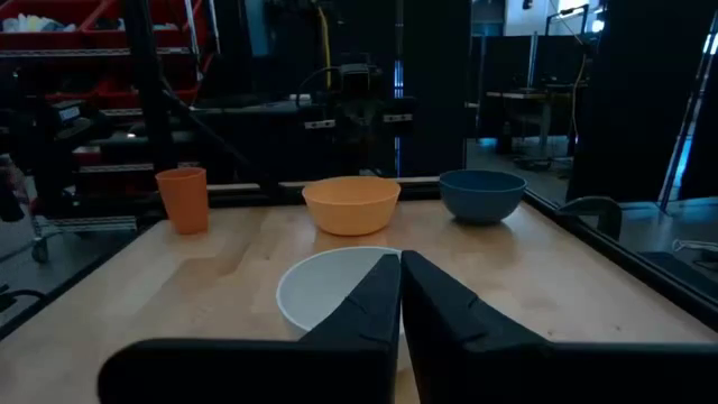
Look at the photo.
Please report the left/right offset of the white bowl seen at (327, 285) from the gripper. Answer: Close to 1.8 in left.
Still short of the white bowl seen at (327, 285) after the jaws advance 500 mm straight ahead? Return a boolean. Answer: false
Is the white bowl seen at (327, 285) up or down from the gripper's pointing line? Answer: The gripper should go down.
